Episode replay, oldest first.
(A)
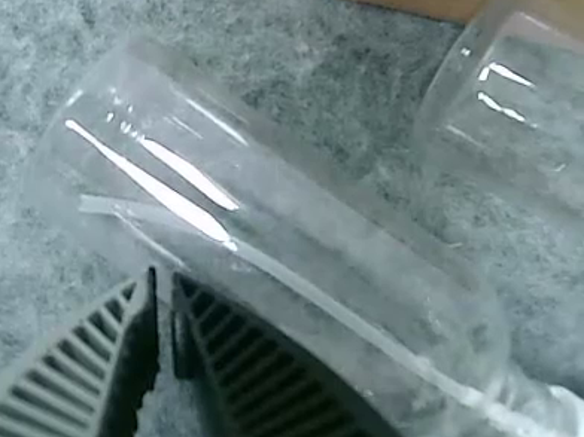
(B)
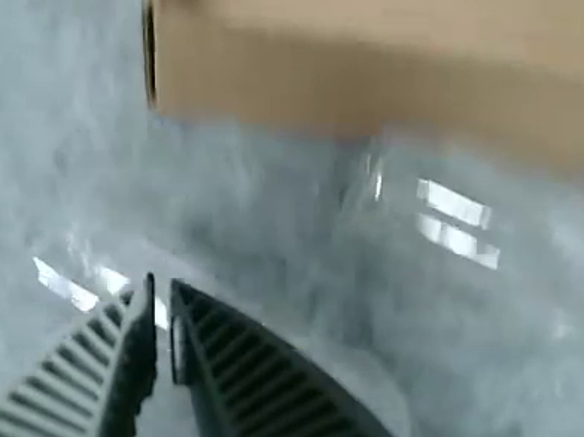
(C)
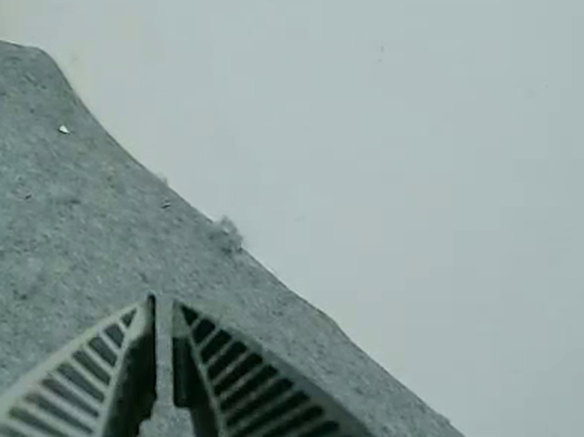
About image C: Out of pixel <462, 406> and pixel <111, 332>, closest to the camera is pixel <111, 332>.
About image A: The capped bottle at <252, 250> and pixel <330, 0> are 6.8 cm apart.
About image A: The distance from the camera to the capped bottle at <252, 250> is 14.6 cm.
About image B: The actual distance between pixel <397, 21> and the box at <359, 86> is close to 5.1 cm.
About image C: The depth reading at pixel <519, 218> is 51.9 cm.
